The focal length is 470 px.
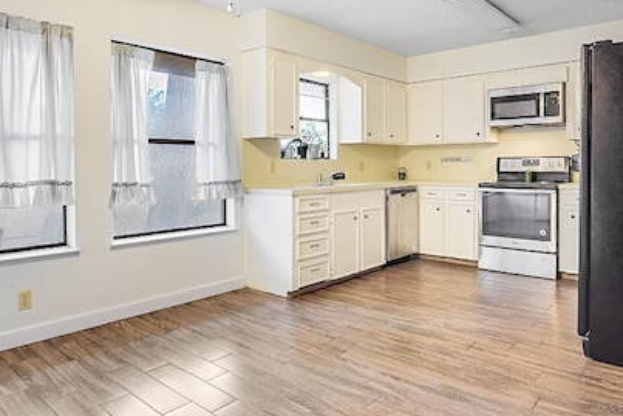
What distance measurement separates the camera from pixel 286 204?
411cm

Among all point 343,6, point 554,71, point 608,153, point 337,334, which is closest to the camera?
point 608,153

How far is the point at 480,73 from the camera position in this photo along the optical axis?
534 cm

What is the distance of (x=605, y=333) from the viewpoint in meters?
2.73

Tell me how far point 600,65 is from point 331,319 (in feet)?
7.94

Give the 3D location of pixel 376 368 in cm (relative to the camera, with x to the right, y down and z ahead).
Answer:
(36, 89, 272)

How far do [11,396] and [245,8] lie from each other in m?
3.27

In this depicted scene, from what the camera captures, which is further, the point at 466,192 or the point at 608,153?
the point at 466,192

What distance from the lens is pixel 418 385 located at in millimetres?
2520

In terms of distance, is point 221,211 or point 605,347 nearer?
point 605,347

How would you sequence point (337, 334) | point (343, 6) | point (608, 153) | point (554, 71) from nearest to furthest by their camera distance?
point (608, 153) → point (337, 334) → point (343, 6) → point (554, 71)

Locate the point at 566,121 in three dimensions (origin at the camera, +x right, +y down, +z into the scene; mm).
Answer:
(2693, -922, 4855)

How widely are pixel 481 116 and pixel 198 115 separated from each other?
3.26 metres

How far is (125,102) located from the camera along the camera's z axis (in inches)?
136

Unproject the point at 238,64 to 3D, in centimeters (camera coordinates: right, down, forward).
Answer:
(-67, -134, 425)

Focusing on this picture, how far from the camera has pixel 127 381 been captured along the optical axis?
2592 millimetres

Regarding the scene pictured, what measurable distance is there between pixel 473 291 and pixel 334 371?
2.09 meters

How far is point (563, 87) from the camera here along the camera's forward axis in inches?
189

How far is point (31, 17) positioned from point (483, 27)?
391 centimetres

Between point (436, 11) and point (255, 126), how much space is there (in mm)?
1950

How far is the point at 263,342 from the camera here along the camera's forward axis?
311 cm

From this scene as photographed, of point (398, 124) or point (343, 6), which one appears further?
point (398, 124)

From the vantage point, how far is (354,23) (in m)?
4.49
